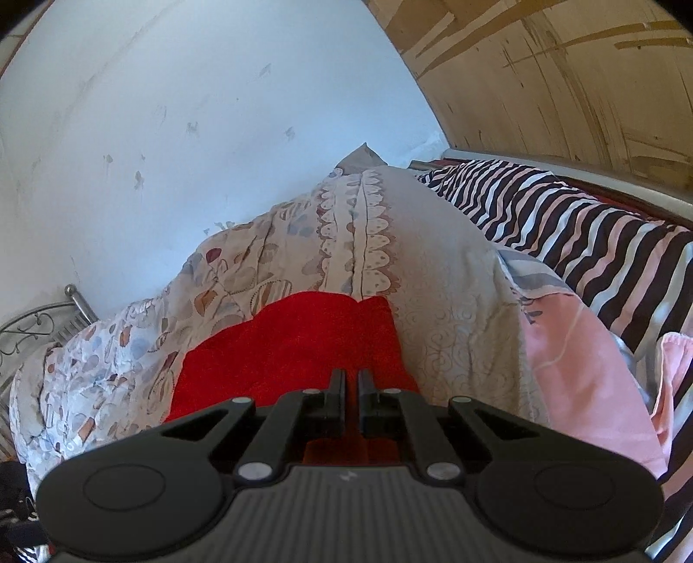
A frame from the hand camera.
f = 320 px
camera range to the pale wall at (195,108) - 117.4 centimeters.
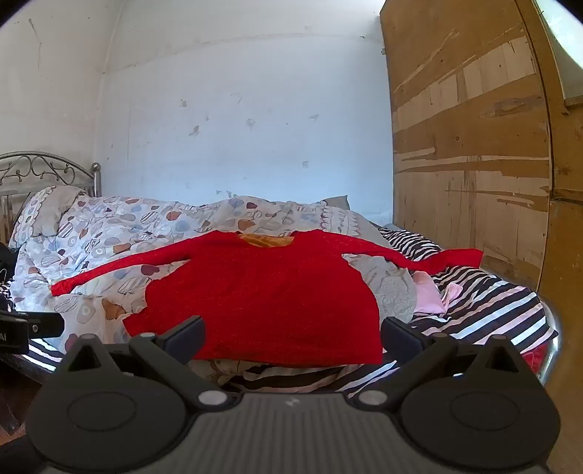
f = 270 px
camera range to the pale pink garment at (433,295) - 45.3 centimeters.
